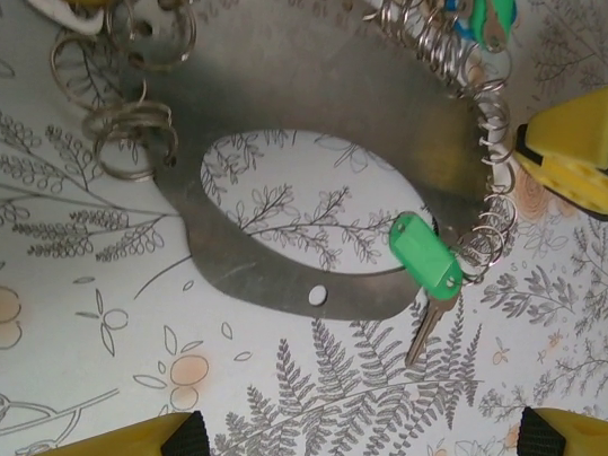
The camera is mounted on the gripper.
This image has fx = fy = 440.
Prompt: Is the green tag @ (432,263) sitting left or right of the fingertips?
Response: right

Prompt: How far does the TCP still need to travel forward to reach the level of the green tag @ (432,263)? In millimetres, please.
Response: 117

